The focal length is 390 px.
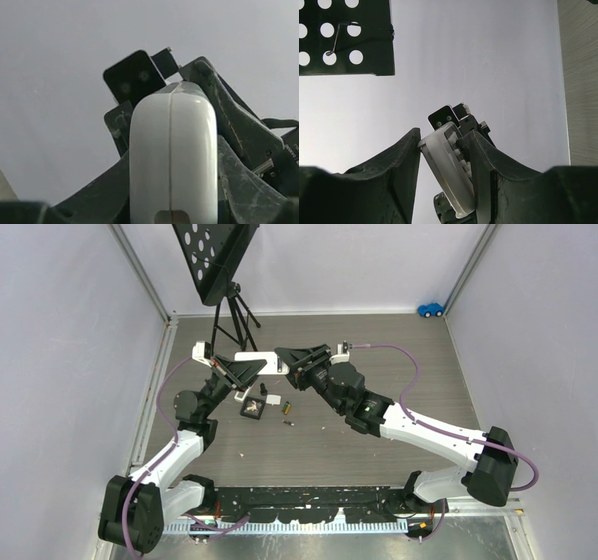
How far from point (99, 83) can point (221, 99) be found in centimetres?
61.5

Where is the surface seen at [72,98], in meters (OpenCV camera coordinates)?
(-0.159, -0.031, 0.841)

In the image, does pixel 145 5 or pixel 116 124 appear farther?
pixel 145 5

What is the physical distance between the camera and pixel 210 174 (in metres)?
0.073

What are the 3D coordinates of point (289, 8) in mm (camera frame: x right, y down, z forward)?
(315, -232, 839)

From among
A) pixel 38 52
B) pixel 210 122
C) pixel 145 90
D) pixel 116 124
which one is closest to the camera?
pixel 210 122

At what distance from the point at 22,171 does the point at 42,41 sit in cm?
27.5

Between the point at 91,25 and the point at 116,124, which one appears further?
the point at 91,25

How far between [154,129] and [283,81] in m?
0.845

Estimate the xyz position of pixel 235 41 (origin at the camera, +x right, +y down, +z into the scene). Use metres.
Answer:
(0.191, -0.157, 0.844)

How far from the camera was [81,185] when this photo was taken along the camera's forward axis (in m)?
0.863

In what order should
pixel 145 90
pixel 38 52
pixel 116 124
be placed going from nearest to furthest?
pixel 116 124 → pixel 145 90 → pixel 38 52

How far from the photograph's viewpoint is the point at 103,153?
0.858 meters

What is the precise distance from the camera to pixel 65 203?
81mm

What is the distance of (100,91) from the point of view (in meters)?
0.843

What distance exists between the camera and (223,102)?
0.244 m

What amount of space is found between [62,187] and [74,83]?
0.223 m

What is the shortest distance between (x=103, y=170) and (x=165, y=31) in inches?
12.95

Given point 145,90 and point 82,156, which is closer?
point 145,90

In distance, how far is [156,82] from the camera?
1.052 ft

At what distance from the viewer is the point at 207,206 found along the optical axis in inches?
2.91

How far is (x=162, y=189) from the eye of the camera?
0.237 ft

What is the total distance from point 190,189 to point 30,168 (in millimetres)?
825
